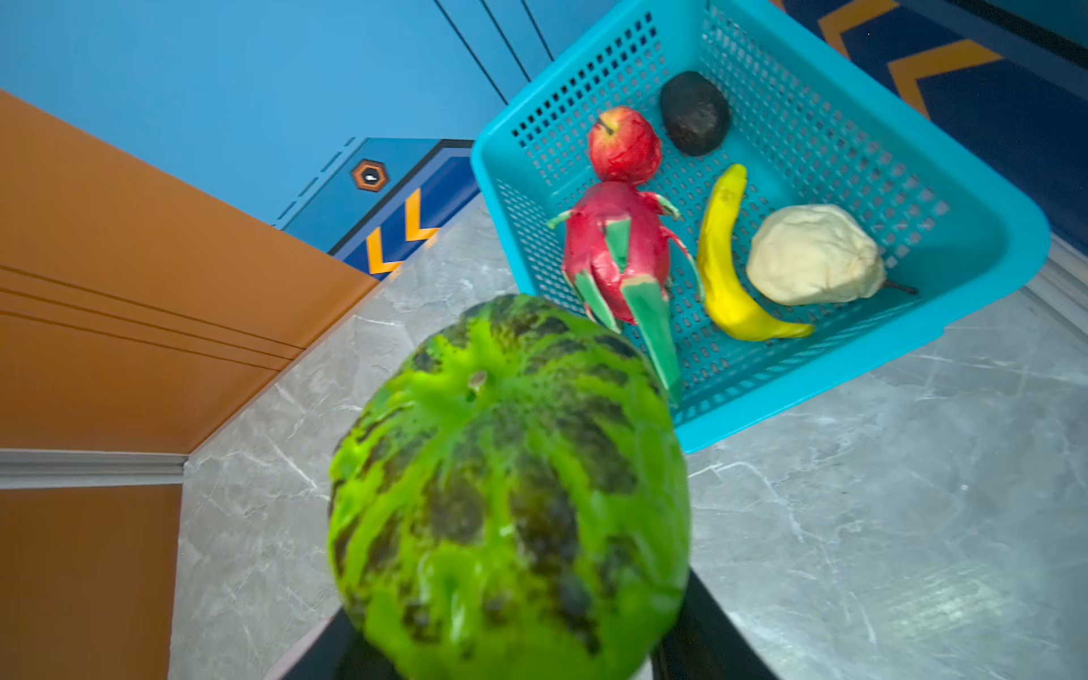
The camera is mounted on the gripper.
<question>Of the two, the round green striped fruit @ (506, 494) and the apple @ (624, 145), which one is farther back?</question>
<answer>The apple.</answer>
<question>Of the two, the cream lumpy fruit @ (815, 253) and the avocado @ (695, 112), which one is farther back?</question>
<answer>The avocado.</answer>
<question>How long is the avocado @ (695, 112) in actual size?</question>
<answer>8.0 cm.</answer>
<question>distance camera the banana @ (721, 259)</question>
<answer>31.8 cm.</answer>
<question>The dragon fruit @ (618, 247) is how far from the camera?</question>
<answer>29.8 cm.</answer>
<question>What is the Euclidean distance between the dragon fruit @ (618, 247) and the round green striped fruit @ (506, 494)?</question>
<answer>26.5 cm.</answer>
